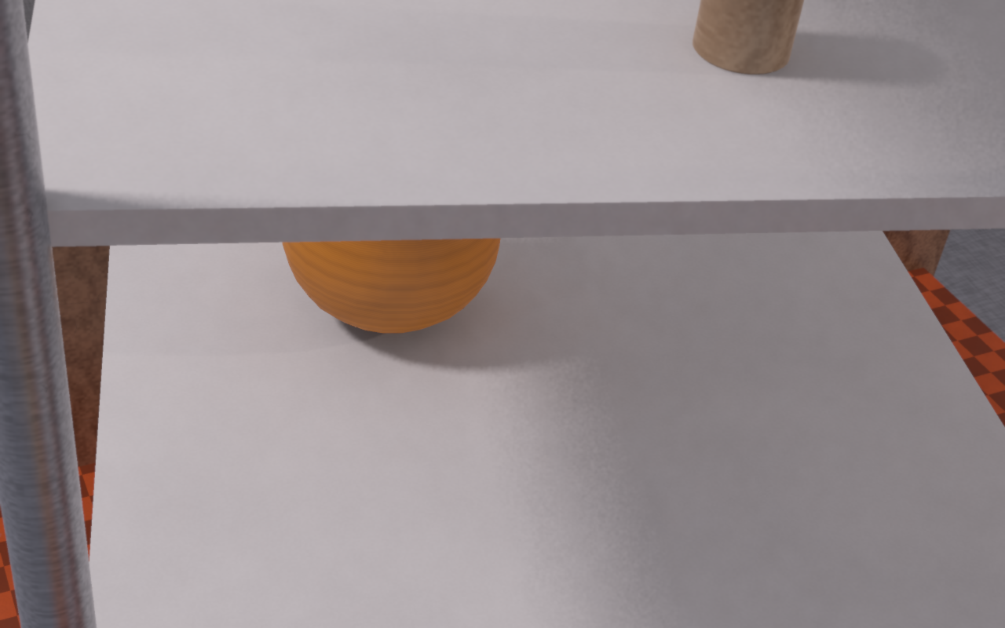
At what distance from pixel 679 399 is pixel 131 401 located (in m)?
0.147

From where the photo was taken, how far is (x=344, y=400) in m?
0.385

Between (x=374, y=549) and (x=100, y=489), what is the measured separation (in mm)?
69

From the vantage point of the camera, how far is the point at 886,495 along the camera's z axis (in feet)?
1.238

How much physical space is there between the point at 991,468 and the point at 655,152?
0.193 metres

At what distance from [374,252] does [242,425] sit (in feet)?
0.184

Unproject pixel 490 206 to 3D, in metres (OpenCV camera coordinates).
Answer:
(-0.002, -0.017, 0.226)

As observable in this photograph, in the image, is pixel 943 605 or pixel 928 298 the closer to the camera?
pixel 943 605

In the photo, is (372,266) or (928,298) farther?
(928,298)

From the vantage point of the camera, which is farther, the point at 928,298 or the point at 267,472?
the point at 928,298

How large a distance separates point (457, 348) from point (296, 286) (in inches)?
2.07

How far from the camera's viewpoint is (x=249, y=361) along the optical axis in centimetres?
39.3

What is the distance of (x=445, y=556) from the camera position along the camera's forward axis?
34.6 centimetres

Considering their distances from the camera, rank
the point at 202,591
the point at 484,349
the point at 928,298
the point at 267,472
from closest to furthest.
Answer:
the point at 202,591 → the point at 267,472 → the point at 484,349 → the point at 928,298

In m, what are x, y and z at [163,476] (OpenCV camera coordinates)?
(-0.084, 0.040, 0.357)

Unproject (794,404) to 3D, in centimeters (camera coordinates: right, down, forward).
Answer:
(8.1, 2.5, 40.2)

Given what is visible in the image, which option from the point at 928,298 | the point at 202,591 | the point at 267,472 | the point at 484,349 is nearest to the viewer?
the point at 202,591

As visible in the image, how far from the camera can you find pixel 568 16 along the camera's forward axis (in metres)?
0.278

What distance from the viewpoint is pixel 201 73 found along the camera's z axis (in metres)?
0.248

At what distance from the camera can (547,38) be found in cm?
27.0

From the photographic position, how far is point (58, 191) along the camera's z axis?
0.713 feet

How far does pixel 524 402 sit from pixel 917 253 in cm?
60.2

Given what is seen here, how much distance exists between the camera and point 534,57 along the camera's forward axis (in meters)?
0.264
